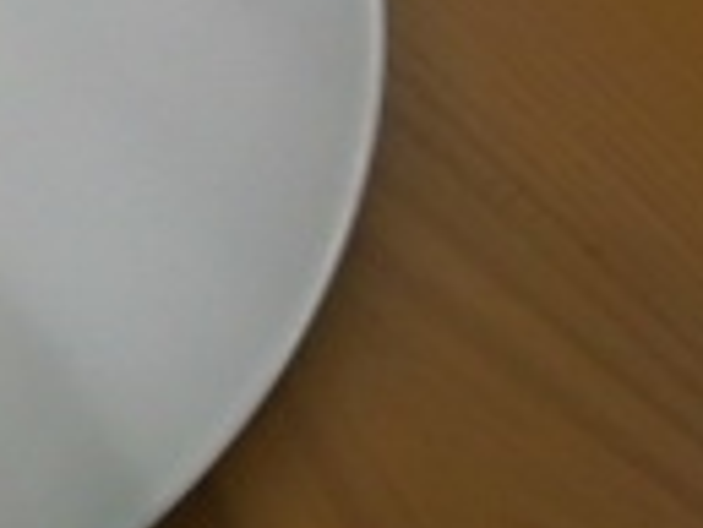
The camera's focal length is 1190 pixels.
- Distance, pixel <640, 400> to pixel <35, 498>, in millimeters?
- 87 millimeters.
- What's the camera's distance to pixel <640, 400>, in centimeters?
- 17.7 centimeters.
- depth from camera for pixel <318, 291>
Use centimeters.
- 16.9 centimeters.
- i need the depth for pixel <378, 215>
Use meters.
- 0.184 meters.
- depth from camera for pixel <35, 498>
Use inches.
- 6.3 inches.
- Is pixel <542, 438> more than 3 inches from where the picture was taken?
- Yes.
